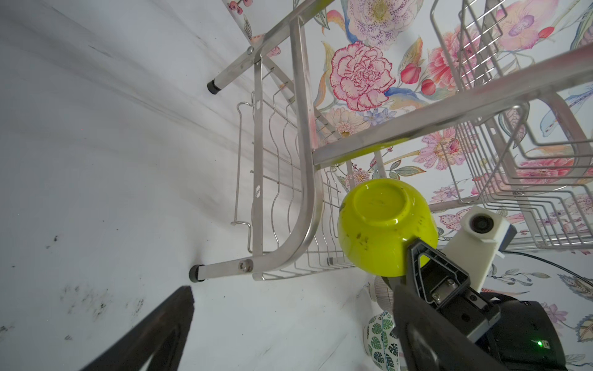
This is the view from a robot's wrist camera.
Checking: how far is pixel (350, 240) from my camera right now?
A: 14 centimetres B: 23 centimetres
B
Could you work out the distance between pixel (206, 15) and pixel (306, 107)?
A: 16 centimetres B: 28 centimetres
B
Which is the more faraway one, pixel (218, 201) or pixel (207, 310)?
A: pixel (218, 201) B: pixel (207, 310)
A
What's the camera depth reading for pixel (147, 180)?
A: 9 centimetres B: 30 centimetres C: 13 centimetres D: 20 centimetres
D
